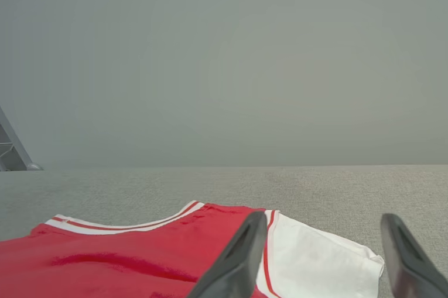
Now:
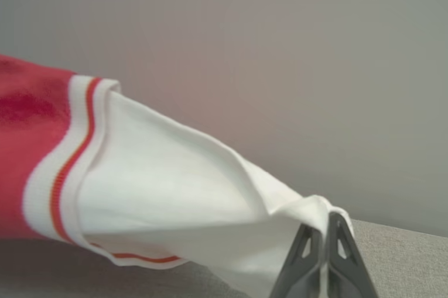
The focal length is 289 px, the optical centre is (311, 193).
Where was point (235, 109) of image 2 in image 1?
[282, 119]
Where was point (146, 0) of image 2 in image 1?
[225, 65]
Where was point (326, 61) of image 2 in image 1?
[333, 74]
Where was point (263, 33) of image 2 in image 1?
[294, 68]
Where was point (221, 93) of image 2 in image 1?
[272, 110]
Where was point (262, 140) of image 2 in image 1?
[301, 136]
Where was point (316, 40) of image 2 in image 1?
[325, 64]
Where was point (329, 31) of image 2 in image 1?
[331, 58]
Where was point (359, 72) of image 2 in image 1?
[353, 76]
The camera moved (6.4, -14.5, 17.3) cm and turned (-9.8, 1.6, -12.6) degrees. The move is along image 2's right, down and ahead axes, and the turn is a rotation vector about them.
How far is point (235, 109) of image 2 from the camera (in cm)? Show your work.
Same point in image 1: (282, 119)
Lens distortion: small
With the camera's turn undone = (282, 119) rotated by (9.8, -1.6, 12.6) degrees = (295, 58)
Shift in x = 295 - 235 = 60 px
Pixels from centre = 295 - 311 = -16 px
Depth = (focal length × move right - pixels from centre × move ahead) / shift = (289 × 6.4 - (-16) × 17.3) / 60 = (1849.6 - (-276.8)) / 60 = 2126.4 / 60 = 35.4 cm
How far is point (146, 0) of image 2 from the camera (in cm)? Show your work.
Same point in image 1: (225, 65)
Lens distortion: too large to triangulate
Depth by eye ≈ 28.4 cm
